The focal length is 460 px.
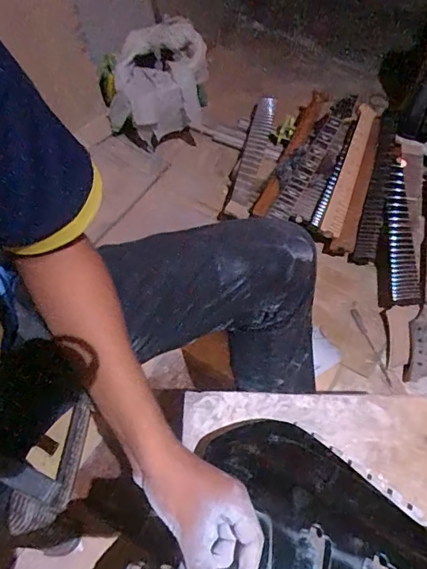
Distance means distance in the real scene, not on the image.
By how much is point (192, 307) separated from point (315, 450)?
0.246m

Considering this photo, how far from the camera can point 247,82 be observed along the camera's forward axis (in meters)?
1.708

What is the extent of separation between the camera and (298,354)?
659mm

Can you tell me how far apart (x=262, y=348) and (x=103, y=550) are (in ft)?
1.928

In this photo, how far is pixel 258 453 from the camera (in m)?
0.593

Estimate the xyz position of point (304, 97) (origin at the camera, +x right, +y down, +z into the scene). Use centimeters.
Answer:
(32.2, -66.6, 162.7)

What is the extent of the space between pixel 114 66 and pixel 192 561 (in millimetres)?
1281

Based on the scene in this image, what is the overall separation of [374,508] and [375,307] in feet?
2.295

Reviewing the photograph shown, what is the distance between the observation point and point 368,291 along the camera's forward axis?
1.216 metres

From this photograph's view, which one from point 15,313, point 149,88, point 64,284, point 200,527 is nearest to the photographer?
point 200,527

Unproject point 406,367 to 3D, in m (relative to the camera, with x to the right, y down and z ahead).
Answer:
(0.467, 0.199, 1.103)

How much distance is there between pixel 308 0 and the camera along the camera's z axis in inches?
60.84

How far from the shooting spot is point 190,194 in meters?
1.418

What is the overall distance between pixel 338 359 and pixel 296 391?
46.2 centimetres

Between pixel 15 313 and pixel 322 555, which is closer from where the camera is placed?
pixel 15 313

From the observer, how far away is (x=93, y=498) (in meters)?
0.968

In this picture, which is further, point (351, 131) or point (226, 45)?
point (226, 45)

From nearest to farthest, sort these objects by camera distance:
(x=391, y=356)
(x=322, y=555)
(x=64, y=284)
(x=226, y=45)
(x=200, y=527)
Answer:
(x=200, y=527) → (x=64, y=284) → (x=322, y=555) → (x=391, y=356) → (x=226, y=45)

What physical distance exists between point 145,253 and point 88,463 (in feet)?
2.143

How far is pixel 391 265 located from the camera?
1.205 m

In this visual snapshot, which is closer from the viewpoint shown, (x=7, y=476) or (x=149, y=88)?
(x=7, y=476)

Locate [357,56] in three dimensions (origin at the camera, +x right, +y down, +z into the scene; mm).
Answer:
(500, -794, 1591)

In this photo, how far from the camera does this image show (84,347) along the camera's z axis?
1.408ft
